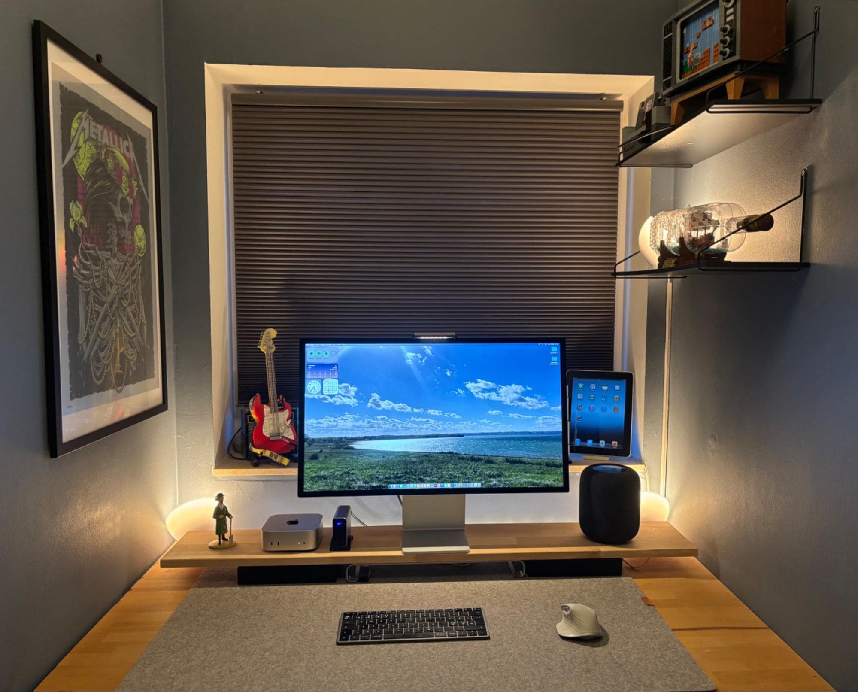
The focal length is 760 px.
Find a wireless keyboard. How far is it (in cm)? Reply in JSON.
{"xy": [412, 625], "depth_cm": 150.5}
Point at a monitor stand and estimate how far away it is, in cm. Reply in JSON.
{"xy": [434, 523], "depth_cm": 181.3}
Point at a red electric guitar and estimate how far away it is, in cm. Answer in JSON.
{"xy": [268, 421], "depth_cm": 202.3}
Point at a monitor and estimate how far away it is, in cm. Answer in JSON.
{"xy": [432, 415], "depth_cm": 174.9}
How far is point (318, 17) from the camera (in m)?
1.920
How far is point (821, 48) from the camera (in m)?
1.451
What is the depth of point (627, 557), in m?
1.796
